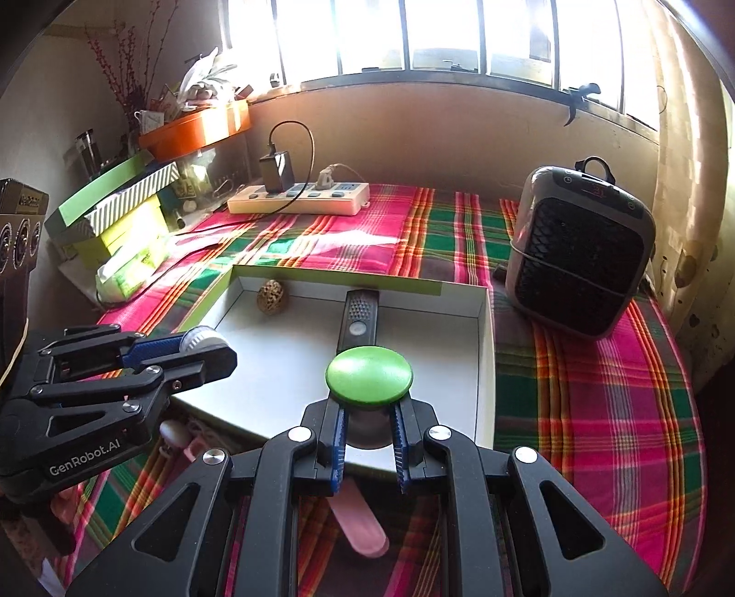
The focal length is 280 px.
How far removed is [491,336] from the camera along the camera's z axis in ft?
0.566

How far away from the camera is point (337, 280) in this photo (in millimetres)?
239

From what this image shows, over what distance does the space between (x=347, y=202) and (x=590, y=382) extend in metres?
0.362

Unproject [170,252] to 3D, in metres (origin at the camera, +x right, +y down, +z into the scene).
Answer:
(-0.311, -0.089, 0.366)

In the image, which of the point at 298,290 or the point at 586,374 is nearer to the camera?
the point at 586,374

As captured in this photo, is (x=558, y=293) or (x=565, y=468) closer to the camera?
(x=565, y=468)

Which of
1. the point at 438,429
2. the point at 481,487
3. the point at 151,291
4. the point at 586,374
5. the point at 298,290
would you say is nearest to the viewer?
the point at 481,487

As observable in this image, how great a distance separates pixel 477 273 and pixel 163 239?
17.34 inches

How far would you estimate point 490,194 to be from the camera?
1.547 feet

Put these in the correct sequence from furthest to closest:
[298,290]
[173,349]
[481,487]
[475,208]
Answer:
[475,208], [298,290], [173,349], [481,487]

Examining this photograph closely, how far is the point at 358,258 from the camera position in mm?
305

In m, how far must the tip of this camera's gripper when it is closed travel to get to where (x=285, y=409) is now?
0.086

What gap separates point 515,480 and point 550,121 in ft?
1.768

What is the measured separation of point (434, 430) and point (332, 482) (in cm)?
3.4

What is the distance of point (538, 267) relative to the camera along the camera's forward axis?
7.38 inches

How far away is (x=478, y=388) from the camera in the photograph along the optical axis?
18.1 cm

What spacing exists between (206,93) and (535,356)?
64.6 cm

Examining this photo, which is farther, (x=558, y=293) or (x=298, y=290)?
(x=298, y=290)

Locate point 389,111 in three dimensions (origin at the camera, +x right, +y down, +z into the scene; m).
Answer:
(0.045, -0.370, 0.439)

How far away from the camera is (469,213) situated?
0.379 meters

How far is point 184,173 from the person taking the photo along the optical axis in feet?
1.520

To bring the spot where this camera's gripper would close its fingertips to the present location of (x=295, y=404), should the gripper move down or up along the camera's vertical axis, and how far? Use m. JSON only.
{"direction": "down", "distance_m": 0.031}

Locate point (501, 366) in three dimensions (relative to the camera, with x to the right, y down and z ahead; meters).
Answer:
(0.103, 0.045, 0.195)

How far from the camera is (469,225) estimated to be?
1.160 ft

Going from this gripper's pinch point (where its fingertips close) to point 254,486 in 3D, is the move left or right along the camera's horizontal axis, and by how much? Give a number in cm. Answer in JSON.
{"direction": "left", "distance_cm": 2.8}

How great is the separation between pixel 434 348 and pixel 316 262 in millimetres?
165

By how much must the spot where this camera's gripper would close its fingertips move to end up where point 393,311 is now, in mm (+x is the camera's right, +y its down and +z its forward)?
(23, -33, 112)
